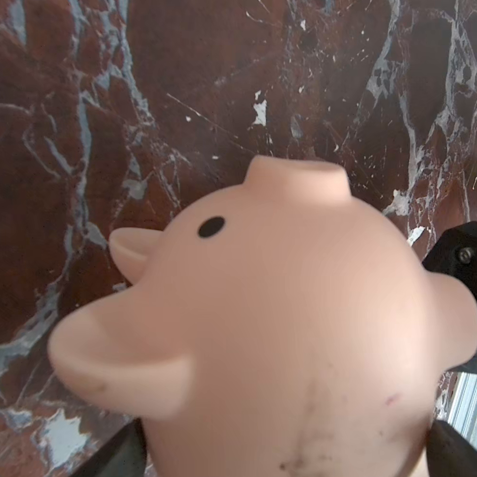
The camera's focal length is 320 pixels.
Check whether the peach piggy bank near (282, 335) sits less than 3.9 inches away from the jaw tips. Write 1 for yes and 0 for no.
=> 1
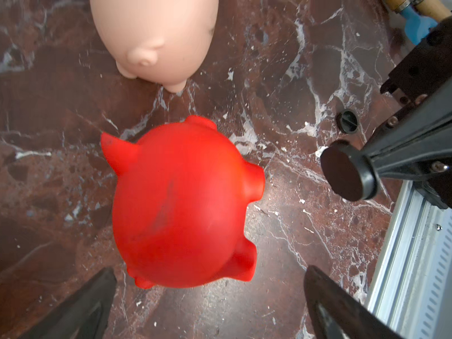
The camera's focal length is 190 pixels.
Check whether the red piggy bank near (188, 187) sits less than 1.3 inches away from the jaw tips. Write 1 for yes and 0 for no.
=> 0
